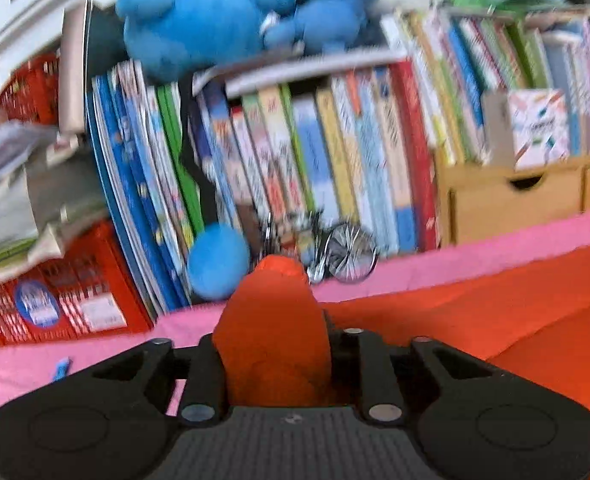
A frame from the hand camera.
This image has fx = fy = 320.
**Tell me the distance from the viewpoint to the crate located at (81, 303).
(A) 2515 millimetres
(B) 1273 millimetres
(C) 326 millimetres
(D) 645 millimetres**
C

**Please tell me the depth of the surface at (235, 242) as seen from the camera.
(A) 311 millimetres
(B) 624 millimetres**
A

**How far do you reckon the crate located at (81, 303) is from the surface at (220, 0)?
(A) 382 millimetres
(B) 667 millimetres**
A

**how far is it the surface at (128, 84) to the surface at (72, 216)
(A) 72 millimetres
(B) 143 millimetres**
B

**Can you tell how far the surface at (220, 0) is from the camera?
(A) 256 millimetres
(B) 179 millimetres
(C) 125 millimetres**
A

